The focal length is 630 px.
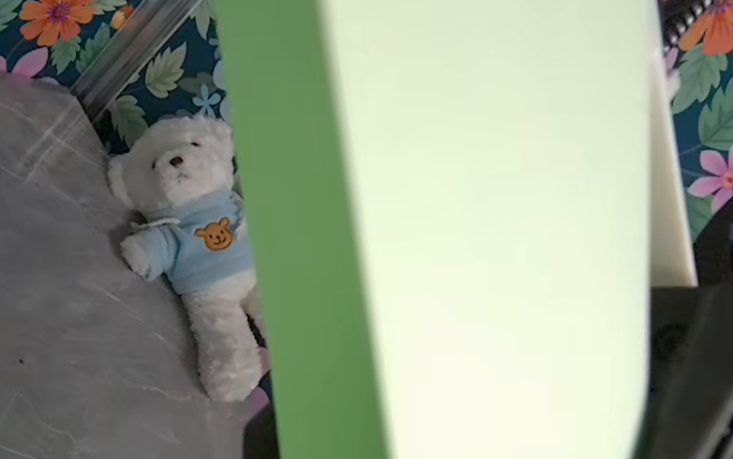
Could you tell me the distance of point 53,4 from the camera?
0.689 m

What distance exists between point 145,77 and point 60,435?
0.486m

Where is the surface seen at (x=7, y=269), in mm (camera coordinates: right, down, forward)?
(-312, 33, 523)

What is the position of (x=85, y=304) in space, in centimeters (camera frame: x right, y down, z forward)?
(-27.0, 6.8, 57.7)

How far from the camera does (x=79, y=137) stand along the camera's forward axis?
0.725 meters

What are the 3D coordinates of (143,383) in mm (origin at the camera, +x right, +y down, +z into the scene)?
(-219, 141, 583)

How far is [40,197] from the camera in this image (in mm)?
613

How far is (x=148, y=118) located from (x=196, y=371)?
1.103ft

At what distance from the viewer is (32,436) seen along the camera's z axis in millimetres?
445

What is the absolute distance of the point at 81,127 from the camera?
74.3 cm

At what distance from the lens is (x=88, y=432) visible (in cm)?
49.3

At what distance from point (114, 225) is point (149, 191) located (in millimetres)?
53

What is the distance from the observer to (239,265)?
0.698m

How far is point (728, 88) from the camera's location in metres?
0.617

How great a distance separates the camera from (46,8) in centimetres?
69.0
